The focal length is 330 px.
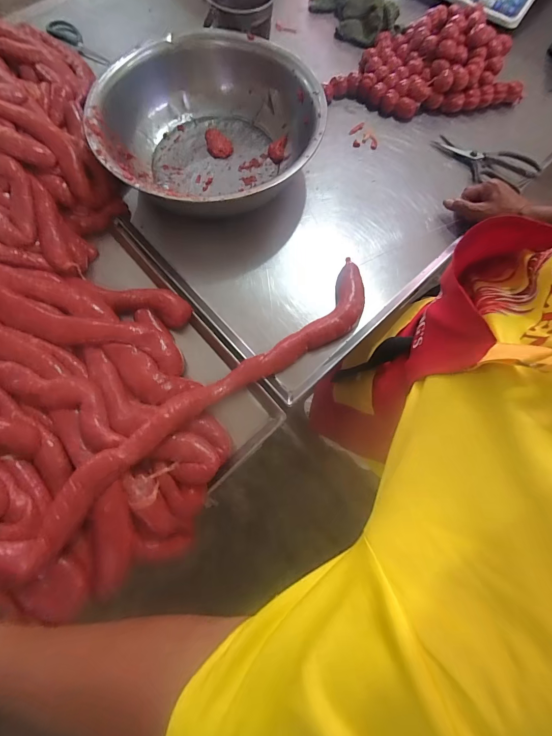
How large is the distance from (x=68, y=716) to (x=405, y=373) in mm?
420

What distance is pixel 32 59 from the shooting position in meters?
0.527

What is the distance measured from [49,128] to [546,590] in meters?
0.752

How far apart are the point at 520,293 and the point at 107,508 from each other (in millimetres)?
507

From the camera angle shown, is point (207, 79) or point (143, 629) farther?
point (207, 79)

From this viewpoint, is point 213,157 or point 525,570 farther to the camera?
point 213,157

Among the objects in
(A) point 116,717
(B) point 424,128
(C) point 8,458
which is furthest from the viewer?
(B) point 424,128

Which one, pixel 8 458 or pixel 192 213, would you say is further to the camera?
pixel 192 213

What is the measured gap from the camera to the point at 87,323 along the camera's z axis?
0.477m

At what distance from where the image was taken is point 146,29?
0.780 metres

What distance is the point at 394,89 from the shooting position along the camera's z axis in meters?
0.621

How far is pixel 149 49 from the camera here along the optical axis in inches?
20.85

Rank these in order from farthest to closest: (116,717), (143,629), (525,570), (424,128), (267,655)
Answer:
(424,128) > (143,629) > (116,717) > (267,655) > (525,570)

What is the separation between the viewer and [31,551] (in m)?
0.383

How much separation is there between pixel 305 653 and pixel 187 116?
0.811 meters

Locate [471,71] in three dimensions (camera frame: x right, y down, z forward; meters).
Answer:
(0.399, -0.610, 0.622)

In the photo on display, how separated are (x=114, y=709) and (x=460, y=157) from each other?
0.887m

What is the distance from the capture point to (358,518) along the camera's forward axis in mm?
1197

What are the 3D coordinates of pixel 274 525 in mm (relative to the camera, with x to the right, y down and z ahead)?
(-3, 512, 1177)

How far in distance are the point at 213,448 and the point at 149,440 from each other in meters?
0.082

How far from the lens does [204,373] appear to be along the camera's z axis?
70.7cm

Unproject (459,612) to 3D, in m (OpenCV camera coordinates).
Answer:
(0.090, 0.116, 0.176)

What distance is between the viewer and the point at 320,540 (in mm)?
1161
